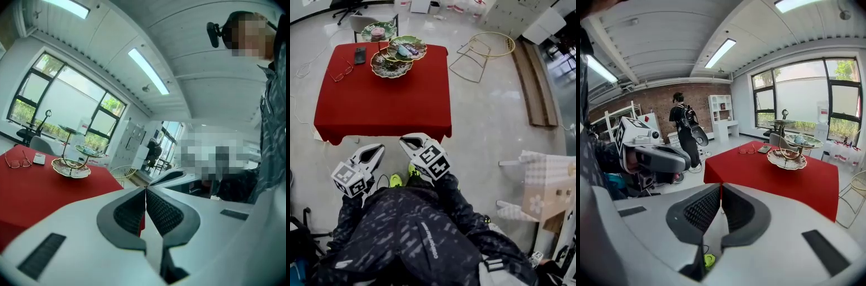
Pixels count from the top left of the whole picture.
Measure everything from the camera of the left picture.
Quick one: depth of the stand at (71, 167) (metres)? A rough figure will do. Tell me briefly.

Approximately 0.4 meters.

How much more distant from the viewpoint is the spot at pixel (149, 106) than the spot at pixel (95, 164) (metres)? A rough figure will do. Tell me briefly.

Close to 1.0 meters.

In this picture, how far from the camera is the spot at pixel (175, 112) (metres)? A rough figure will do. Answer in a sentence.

It's roughly 3.1 meters from the lens.

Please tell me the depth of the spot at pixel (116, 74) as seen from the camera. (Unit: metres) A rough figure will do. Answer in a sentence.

It's 2.2 meters away.

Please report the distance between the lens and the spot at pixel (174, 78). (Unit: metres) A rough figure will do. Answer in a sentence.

It's roughly 1.5 meters from the lens.

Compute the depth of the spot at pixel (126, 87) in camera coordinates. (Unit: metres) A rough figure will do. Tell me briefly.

Somewhere near 2.7 meters.

